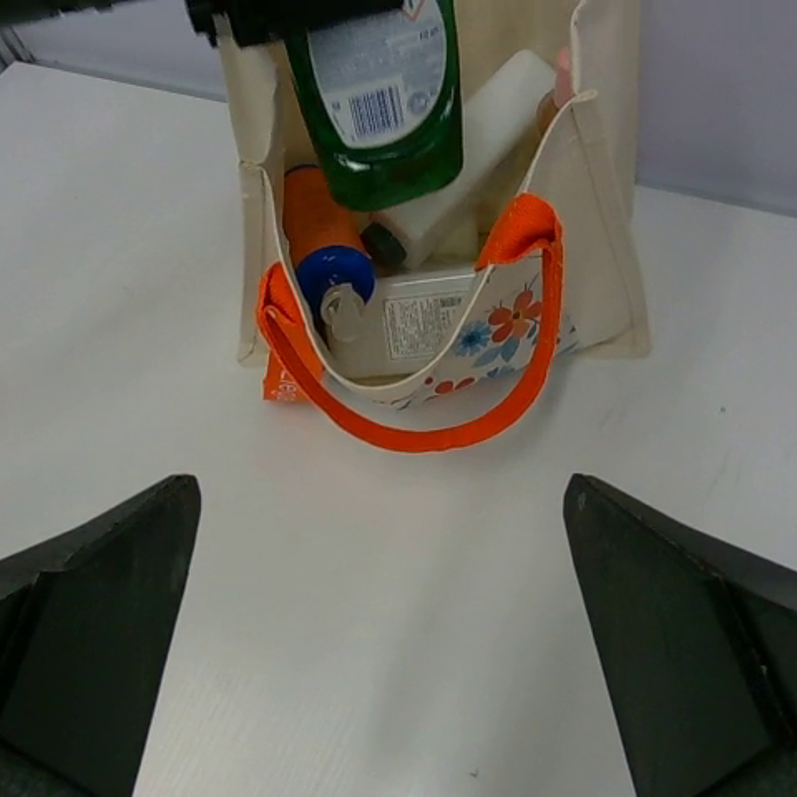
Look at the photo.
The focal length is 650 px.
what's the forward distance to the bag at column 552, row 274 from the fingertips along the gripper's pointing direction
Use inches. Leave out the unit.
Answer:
7.3
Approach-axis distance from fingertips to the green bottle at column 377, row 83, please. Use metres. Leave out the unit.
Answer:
0.252
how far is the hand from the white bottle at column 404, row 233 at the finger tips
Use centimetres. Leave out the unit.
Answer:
32.3
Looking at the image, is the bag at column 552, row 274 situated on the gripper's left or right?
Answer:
right
